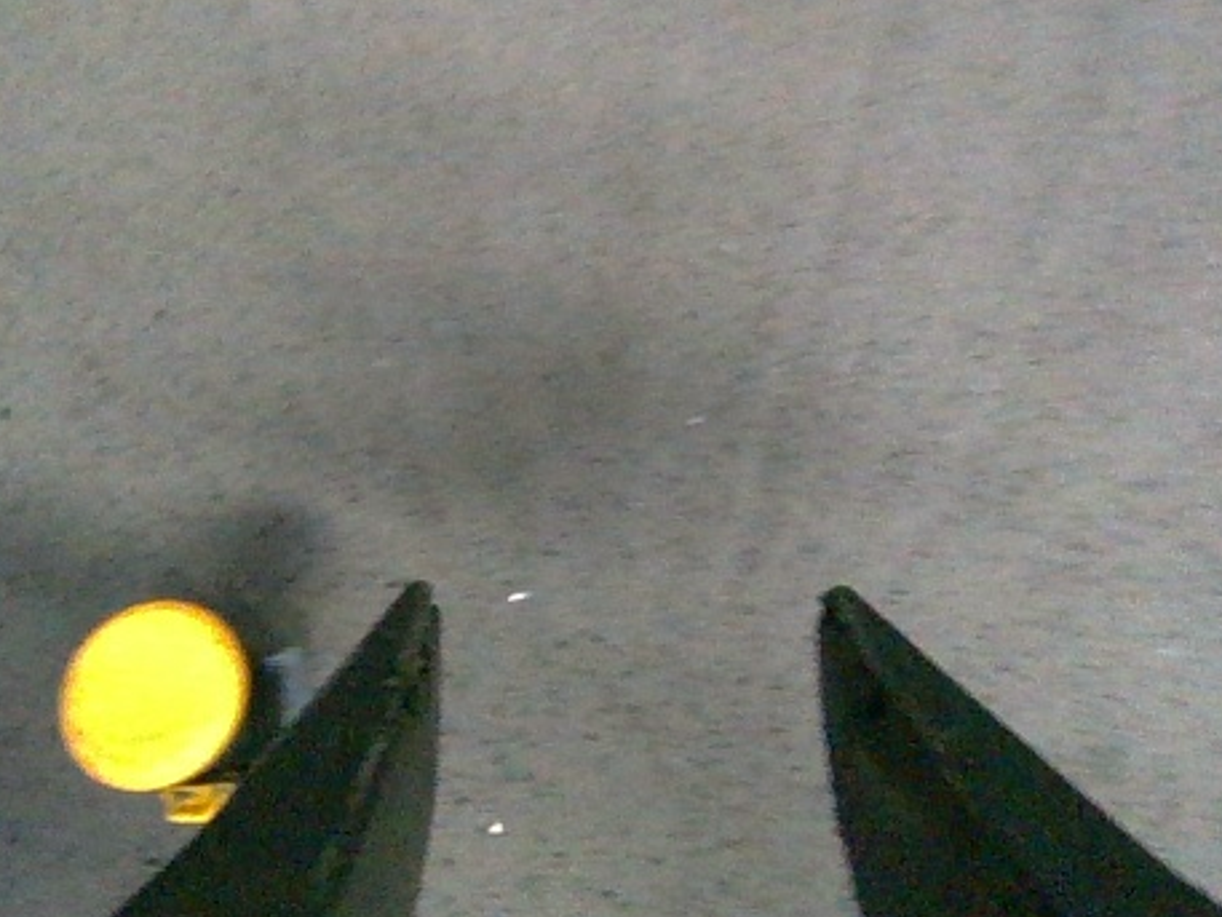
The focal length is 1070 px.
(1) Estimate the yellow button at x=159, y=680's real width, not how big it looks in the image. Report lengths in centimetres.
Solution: 3.9
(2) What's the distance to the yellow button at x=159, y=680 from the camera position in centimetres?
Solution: 21.7
